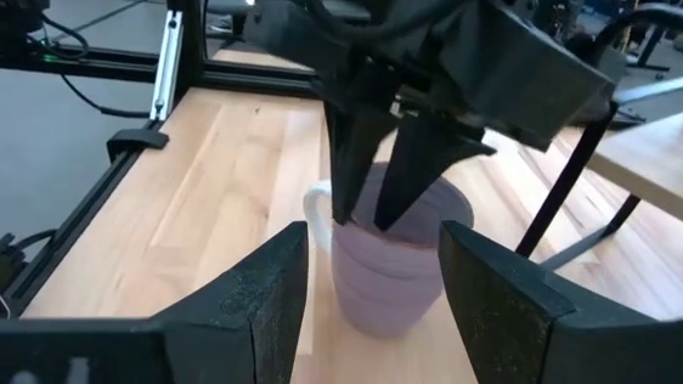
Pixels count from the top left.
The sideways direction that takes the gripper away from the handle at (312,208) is right.
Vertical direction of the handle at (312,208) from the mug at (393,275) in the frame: up
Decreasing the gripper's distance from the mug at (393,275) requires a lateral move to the right.
